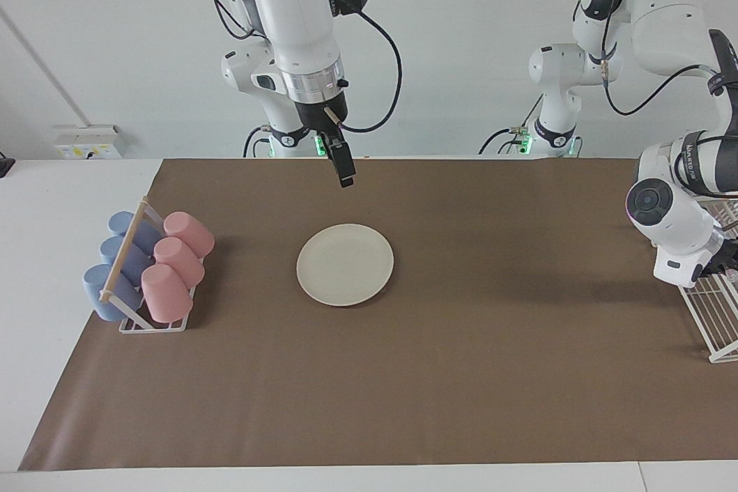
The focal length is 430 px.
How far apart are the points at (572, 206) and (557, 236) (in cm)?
11.1
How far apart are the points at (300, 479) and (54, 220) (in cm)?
92.4
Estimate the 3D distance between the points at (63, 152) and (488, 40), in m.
1.88
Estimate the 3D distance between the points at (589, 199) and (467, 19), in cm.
84.5
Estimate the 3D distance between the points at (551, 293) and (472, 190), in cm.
36.0
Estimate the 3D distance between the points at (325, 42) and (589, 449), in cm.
81.4
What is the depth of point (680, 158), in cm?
65.3
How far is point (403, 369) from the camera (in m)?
0.89
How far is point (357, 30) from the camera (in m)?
1.56
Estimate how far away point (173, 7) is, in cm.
147.2
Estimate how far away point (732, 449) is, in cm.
81.1
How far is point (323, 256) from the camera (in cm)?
103.7
